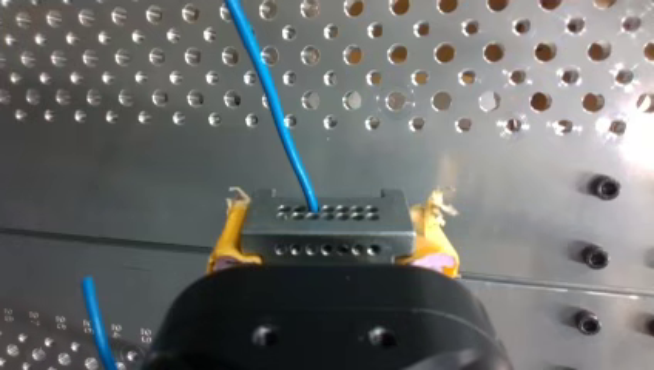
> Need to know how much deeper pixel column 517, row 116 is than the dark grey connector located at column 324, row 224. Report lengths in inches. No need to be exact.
Around 3 inches deeper.
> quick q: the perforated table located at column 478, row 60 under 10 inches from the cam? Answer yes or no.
Yes
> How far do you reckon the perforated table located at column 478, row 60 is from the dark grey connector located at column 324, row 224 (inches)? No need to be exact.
Approximately 5 inches.
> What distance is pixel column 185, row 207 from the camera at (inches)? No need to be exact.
10 inches.
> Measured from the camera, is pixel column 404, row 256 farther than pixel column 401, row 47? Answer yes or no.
No
